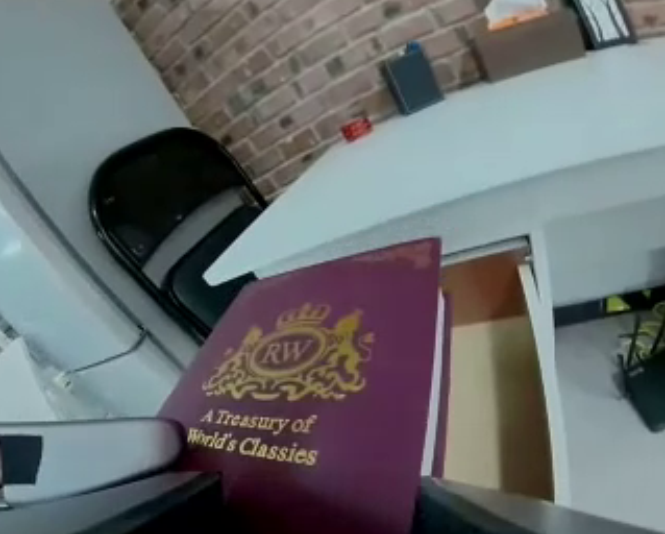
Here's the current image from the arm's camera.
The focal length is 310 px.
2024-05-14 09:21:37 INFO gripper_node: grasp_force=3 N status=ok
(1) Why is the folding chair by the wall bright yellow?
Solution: The chair by the wall is actually black, not yellow.
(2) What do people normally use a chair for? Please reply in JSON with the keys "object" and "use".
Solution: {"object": "chair", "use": "sitting on"}
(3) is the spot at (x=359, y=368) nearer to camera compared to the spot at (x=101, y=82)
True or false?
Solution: true
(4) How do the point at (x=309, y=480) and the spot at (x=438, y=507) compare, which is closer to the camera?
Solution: the spot at (x=438, y=507)
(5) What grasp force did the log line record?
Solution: 3 N
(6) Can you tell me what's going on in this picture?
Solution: A gripper is holding a maroon book with gold lettering near an open drawer in a white desk, with a black chair and a brick-patterned wall behind.
